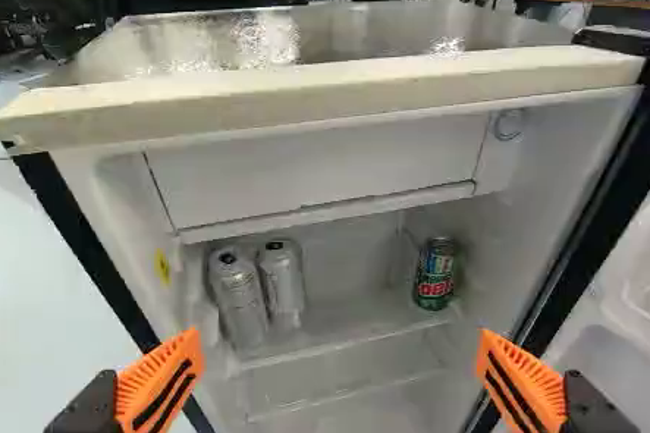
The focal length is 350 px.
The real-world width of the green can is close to 0.061m.
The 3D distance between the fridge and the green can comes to 0.355m.
